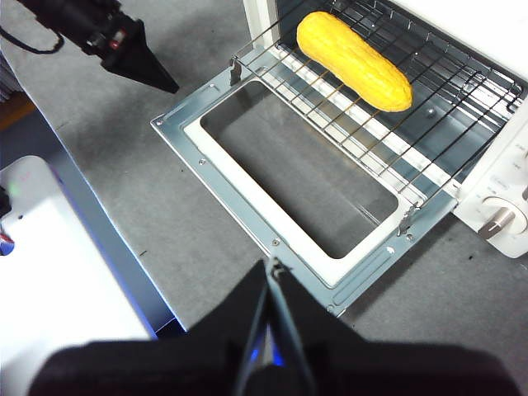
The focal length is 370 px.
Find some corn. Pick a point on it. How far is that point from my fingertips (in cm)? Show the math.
Where the fingertips would meet: at (270, 268), depth ~ 13.4 cm
Corn: at (352, 58), depth ~ 33.0 cm
Forward = object depth - fingertip depth = 33.0 - 13.4 = 19.6 cm
Right of the fingertips ~ 7.3 cm
Down from the fingertips ~ -14.9 cm
Straight-line distance = sqrt(forward**2 + right**2 + down**2) = sqrt(19.6**2 + 7.3**2 + (-14.9)**2) = 25.7 cm
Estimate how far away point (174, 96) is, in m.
0.492
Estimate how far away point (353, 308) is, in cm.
35.9
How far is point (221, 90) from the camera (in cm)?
44.0
